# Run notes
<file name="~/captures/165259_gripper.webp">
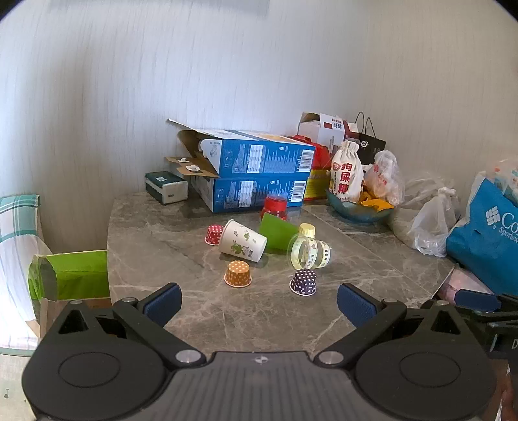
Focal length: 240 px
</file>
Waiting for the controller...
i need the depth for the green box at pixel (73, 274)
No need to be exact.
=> roughly 38 centimetres
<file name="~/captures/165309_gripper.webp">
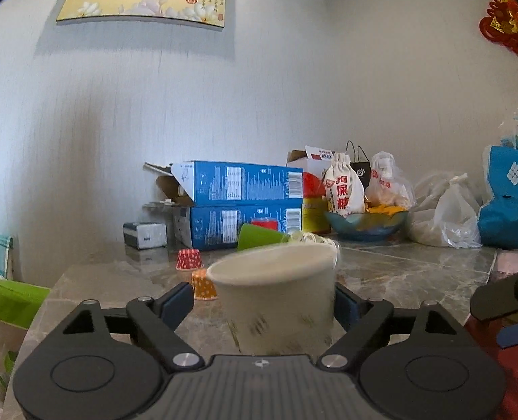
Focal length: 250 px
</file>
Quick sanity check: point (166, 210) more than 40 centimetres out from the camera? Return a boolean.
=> true
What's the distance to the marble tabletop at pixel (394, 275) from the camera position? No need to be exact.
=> roughly 33 centimetres
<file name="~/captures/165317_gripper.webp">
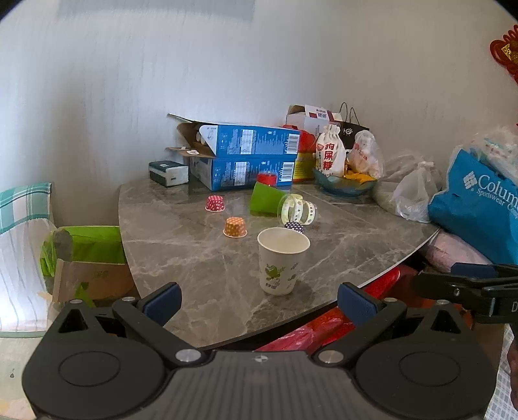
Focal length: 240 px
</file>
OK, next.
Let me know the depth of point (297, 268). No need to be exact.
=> roughly 32 centimetres
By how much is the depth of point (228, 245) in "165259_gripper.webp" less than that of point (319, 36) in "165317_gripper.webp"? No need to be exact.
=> 45 centimetres
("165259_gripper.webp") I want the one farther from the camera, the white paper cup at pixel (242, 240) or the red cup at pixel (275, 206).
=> the red cup
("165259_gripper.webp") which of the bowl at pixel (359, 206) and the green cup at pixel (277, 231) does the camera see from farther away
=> the bowl
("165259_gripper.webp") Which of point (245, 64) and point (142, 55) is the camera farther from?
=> point (245, 64)
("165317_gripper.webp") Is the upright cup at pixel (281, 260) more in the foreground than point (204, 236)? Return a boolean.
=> true
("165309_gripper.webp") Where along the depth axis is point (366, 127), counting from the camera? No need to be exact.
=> roughly 107 centimetres
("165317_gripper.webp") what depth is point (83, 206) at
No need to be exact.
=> roughly 72 centimetres
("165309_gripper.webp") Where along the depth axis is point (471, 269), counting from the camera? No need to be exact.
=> roughly 30 centimetres
